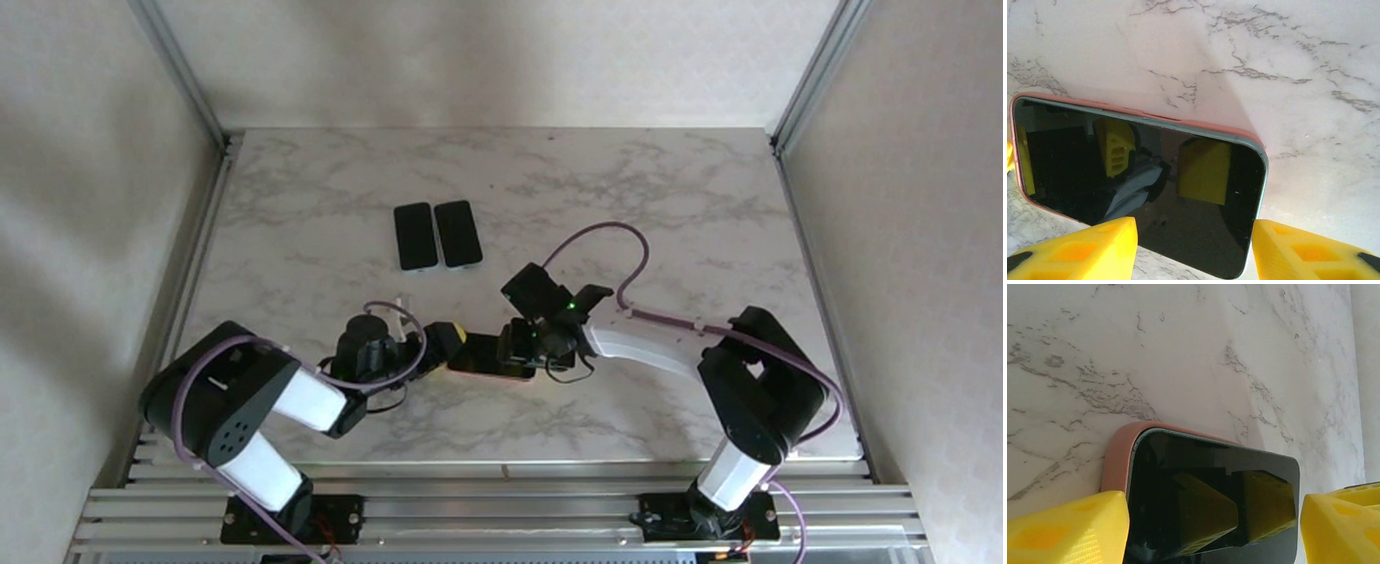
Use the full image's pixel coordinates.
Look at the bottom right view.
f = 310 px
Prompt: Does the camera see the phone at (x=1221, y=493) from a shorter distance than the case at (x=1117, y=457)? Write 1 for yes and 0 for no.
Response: 0

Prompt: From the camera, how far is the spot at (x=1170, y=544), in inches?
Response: 4.5in

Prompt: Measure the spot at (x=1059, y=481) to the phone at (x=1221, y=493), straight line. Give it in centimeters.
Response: 7.2cm

